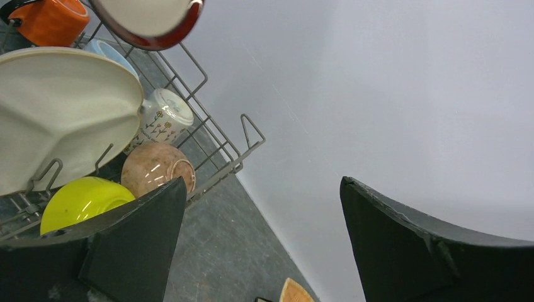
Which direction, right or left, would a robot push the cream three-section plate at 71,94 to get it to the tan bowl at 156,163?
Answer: Right
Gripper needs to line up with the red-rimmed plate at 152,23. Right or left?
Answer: Left
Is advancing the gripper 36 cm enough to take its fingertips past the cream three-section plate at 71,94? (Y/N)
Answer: Y
